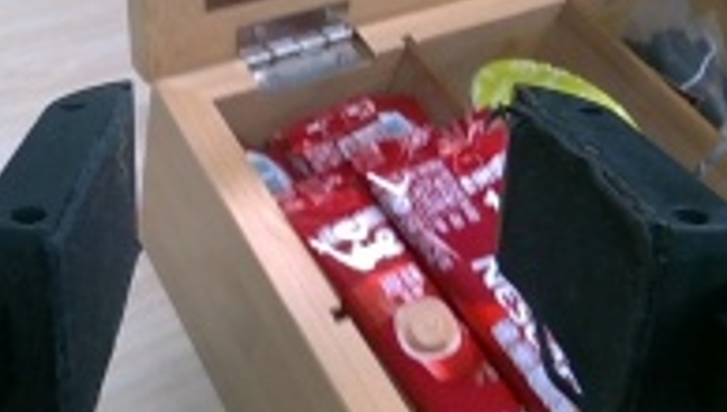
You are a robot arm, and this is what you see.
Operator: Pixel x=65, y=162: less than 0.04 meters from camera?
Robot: No.
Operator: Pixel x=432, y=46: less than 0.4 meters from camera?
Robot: Yes.
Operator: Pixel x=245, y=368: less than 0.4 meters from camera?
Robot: Yes.
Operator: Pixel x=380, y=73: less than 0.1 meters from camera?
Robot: No.
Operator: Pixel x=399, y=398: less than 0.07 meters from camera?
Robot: No.
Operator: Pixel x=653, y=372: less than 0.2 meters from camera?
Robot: Yes.
